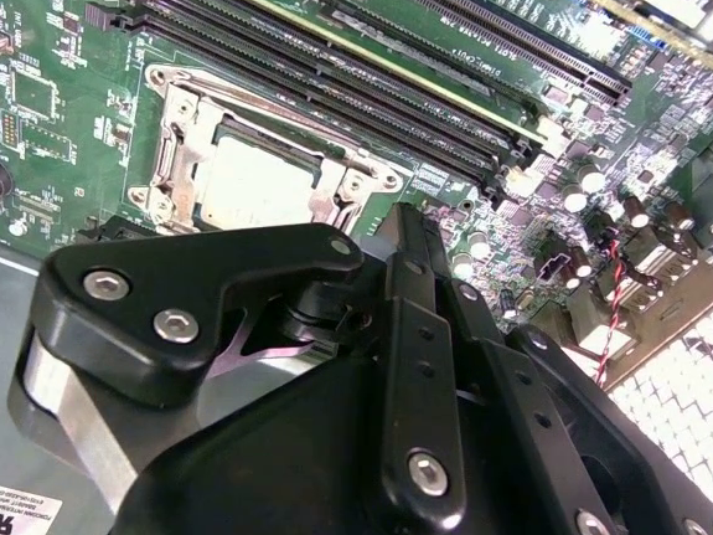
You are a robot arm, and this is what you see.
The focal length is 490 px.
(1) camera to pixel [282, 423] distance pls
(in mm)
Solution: ~69 mm
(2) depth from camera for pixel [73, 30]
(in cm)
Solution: ~17.3 cm
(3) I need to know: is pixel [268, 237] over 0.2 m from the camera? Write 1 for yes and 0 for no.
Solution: 0
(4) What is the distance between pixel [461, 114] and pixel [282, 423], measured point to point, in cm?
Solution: ~13.4 cm
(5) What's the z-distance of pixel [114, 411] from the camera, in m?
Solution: ~0.069 m
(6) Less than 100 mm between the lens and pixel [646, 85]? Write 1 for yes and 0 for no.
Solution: 0
